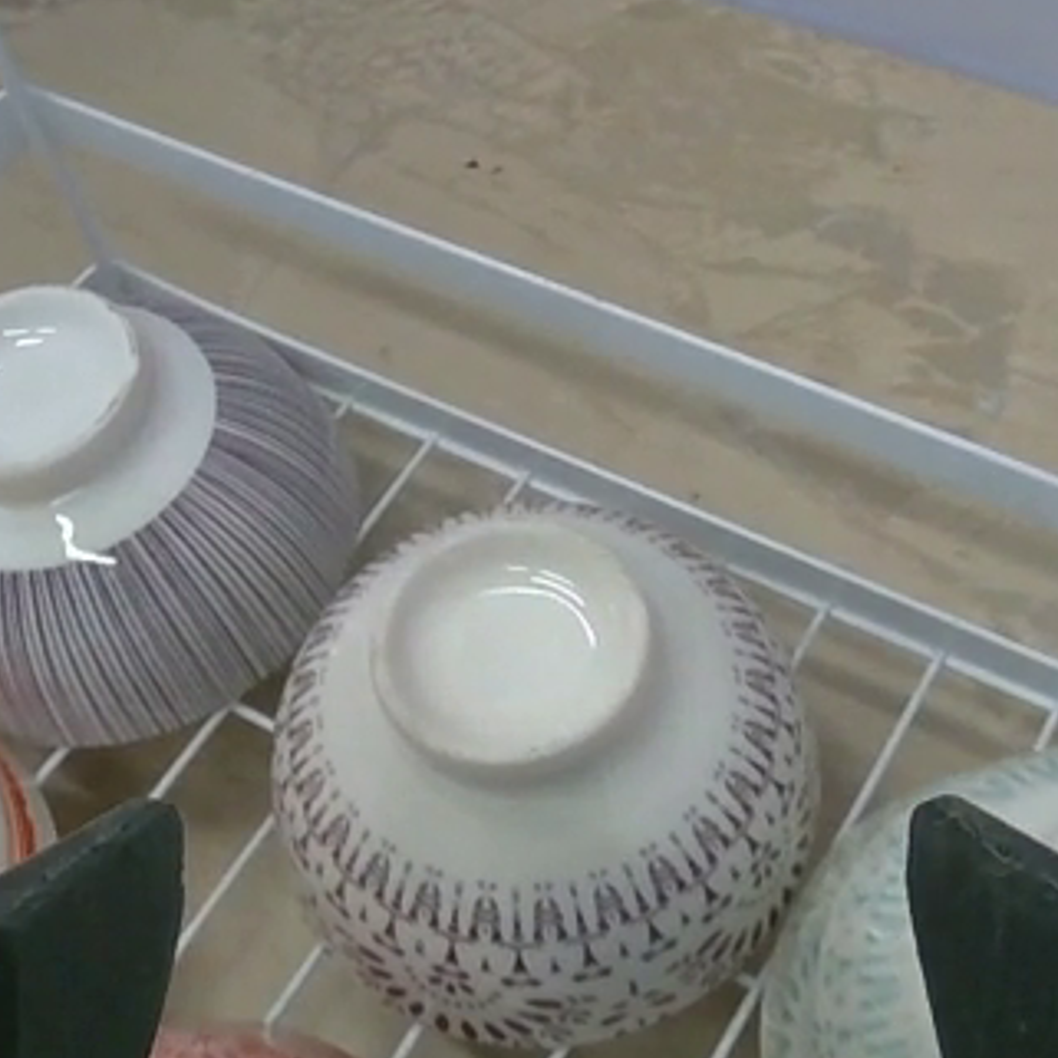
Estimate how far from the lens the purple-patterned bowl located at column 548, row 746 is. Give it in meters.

I'd say 0.212 meters.

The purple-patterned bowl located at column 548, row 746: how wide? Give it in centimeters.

9.9 centimeters or so.

